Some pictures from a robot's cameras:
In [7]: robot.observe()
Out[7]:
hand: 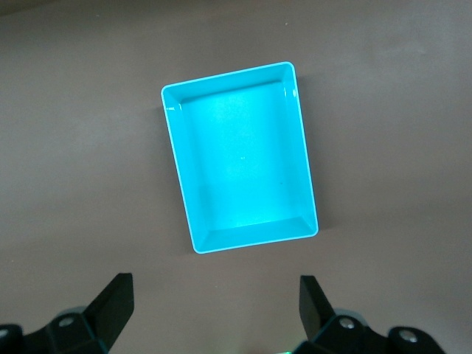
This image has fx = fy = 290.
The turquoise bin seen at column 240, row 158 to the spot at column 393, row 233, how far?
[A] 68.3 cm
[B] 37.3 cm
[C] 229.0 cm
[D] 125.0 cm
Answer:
[B] 37.3 cm
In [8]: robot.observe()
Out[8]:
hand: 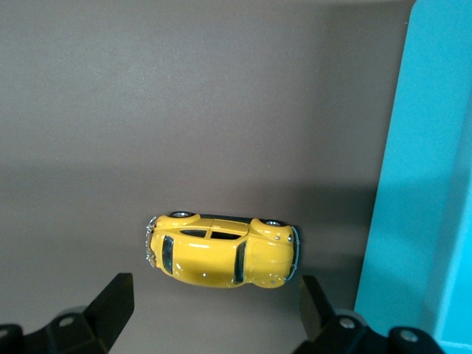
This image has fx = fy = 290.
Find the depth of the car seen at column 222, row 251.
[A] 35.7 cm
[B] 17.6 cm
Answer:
[B] 17.6 cm
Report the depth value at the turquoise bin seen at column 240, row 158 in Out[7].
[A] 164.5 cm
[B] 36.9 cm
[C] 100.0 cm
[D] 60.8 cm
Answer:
[D] 60.8 cm
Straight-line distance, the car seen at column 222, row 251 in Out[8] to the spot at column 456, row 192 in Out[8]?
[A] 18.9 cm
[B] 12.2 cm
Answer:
[B] 12.2 cm
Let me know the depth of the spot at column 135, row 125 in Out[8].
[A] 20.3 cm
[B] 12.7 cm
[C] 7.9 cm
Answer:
[A] 20.3 cm
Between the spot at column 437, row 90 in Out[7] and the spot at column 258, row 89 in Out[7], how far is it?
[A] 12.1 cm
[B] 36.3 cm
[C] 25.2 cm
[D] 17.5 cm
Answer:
[B] 36.3 cm
